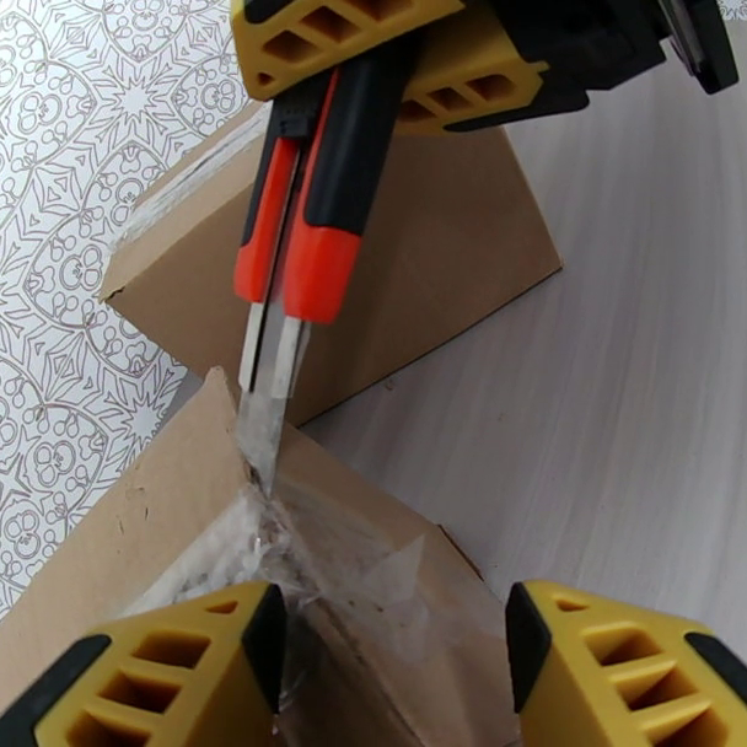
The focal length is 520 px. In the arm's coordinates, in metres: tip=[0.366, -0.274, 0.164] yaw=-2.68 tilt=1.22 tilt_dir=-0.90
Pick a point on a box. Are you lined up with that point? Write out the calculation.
Box: pixel (458, 242)
Spot straight below the gripper: (563, 653)
Gap right in the picture ≈ -0.007 m
Gap up in the picture ≈ 0.206 m
Picture right, in the arm's axes = (cos(yaw), sin(yaw)) = (cos(-2.68), sin(-2.68)) = (-0.895, -0.445)
Picture up, in the arm's axes = (-sin(yaw), cos(yaw)) = (0.445, -0.895)
Move = gap right × picture right + gap up × picture up = -0.007 × (-0.895, -0.445) + 0.206 × (0.445, -0.895) = (0.098, -0.181) m
New position = tip + move = (0.366, -0.274) + (0.098, -0.181) = (0.464, -0.455) m
Distance to move = √(0.098² + (-0.181)²) = 0.206 m
Lined up (within 0.02 m)? 0.206 ≥ 0.02, so no
